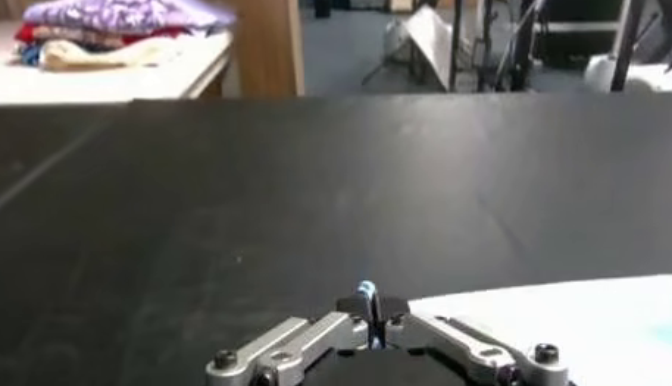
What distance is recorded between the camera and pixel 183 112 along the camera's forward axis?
19.70 inches

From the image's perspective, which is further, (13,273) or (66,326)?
(13,273)

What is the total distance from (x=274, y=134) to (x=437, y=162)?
152 millimetres

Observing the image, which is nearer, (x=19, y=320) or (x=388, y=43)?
(x=19, y=320)

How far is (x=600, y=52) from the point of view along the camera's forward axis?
3.56m

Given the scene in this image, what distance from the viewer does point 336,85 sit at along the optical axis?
3277 mm

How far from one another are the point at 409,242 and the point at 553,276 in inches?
3.24

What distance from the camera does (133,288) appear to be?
26.2cm

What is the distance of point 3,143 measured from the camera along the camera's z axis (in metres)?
0.45

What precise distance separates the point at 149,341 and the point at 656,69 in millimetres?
2963

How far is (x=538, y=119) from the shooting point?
457mm

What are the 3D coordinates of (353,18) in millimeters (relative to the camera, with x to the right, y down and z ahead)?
(203, -1972, 5424)

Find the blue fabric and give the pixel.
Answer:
(366, 292)

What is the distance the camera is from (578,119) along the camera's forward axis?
1.489 ft

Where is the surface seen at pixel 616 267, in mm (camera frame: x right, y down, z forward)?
(158, 42, 264)

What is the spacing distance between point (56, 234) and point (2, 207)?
0.07 meters

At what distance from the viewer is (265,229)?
1.011 feet

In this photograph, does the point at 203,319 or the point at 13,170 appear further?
the point at 13,170
